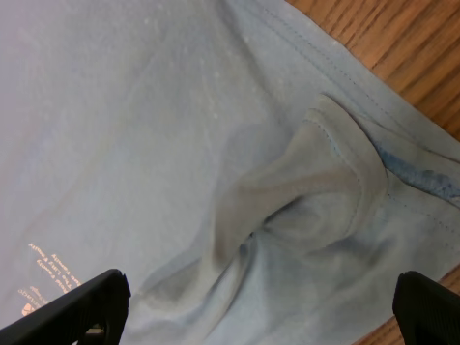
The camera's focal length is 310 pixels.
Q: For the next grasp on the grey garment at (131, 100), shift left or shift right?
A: To center on the grey garment at (131, 100), the arm must translate left.
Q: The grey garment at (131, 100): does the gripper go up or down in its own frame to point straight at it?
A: In the gripper frame, pointing straight at the grey garment at (131, 100) requires the gripper to move up.
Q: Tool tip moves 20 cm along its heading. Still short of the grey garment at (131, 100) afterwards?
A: no
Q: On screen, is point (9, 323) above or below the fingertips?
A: Point (9, 323) appears below the fingertips in the photo.
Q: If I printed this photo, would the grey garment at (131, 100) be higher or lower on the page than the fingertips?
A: In the photo, the grey garment at (131, 100) appears higher than the fingertips.
